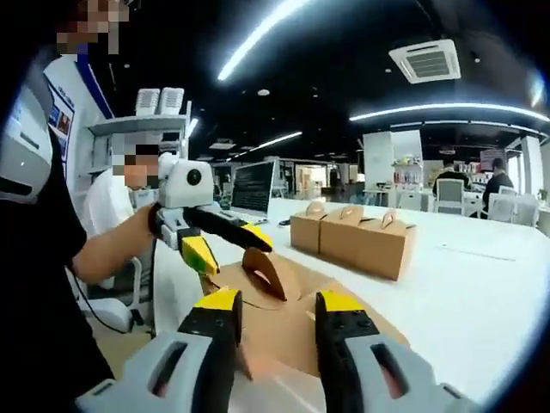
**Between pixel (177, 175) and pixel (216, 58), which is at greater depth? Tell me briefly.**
Comparing how far pixel (177, 175) and pixel (216, 58) are from the camera, the farther is pixel (216, 58).

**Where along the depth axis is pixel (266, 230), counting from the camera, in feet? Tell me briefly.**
The z-distance from the camera to pixel (266, 230) is 2.1 feet.

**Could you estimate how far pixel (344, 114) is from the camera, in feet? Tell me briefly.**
The distance between the lens and pixel (344, 114) is 12.1 feet.

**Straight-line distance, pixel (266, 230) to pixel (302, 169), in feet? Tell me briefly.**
Between pixel (266, 230) and pixel (302, 169), the distance is 16.4 feet.

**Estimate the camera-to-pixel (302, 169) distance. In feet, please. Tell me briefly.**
The depth of pixel (302, 169) is 17.8 feet.

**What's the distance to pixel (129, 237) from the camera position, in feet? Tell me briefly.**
The distance from the camera to pixel (129, 237) is 0.8 feet.

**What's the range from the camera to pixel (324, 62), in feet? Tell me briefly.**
The distance between the lens and pixel (324, 62) is 6.4 feet.

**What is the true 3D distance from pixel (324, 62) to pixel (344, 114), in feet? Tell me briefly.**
A straight line from pixel (324, 62) to pixel (344, 114) would be 6.4 feet long.

